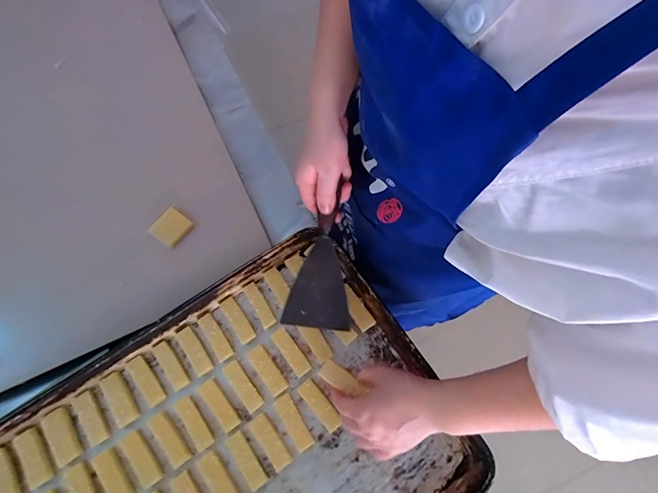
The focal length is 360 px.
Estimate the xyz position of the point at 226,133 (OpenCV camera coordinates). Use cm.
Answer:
(-18.3, -20.1, 64.3)

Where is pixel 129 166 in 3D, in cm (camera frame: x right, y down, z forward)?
(-62.7, -25.1, 113.5)

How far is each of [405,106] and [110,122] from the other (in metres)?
1.099

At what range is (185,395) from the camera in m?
0.507

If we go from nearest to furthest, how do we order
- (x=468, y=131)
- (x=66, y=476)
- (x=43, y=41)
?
(x=468, y=131)
(x=66, y=476)
(x=43, y=41)

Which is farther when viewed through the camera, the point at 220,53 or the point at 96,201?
the point at 96,201

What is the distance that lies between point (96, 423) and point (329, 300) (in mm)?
358

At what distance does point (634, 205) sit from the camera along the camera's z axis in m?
0.163

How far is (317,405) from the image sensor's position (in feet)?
1.610

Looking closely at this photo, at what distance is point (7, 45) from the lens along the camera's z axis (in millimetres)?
789

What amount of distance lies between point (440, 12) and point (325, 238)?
0.956 ft

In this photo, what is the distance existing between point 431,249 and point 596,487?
2.004m

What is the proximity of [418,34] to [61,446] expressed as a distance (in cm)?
62.7

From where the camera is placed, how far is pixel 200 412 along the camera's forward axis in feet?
1.602

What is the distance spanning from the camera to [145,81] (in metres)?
1.087

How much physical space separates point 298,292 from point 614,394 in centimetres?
33.2

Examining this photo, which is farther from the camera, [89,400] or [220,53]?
[220,53]

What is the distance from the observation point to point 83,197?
110.8 cm

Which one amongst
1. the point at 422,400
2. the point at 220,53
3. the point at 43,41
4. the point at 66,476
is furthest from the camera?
the point at 43,41

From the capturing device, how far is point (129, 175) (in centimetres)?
115.4

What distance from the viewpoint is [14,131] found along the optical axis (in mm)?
891

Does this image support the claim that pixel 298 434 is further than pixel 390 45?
Yes

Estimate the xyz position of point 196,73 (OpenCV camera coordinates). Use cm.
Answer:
(-25.2, -32.9, 68.8)
